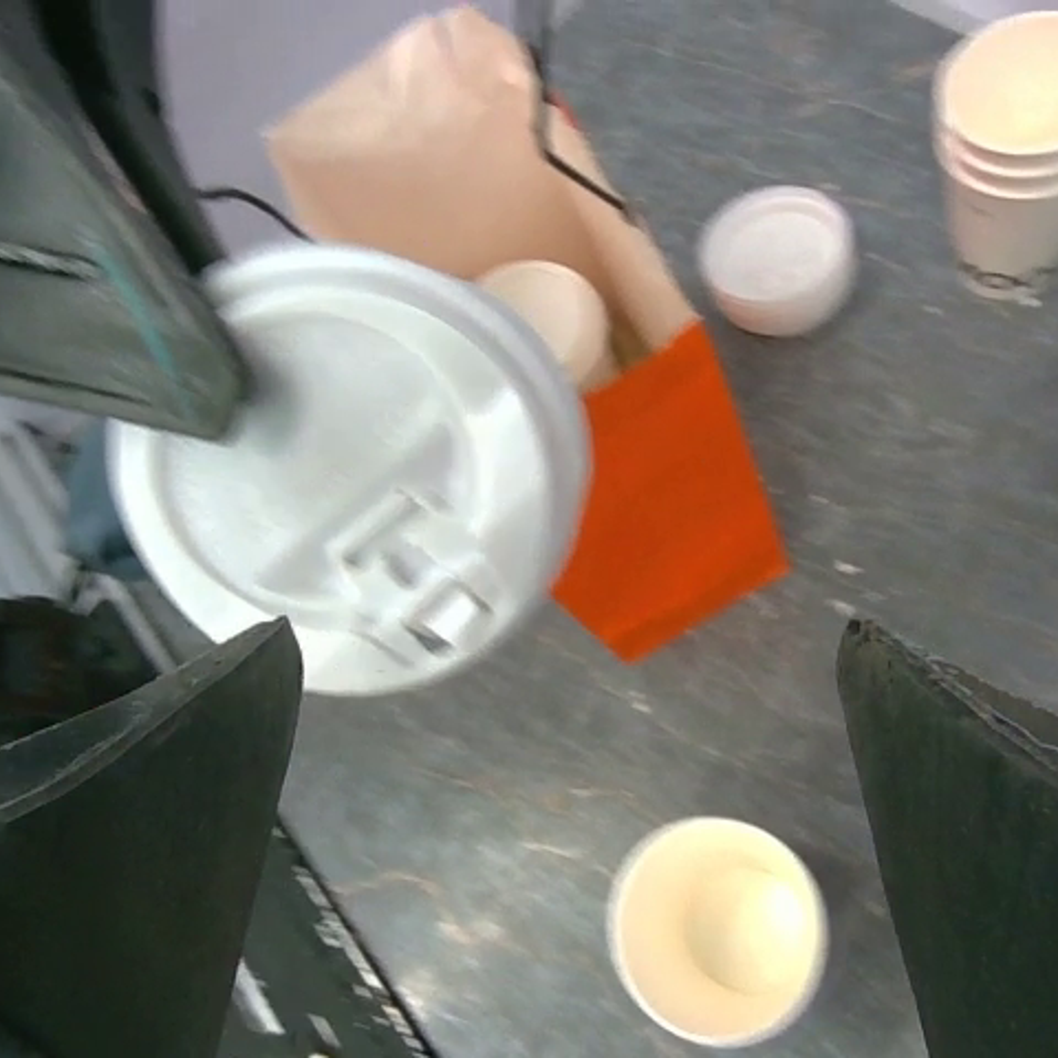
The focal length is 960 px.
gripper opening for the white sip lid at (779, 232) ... 3.8 inches
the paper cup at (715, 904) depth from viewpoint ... 16.4 inches
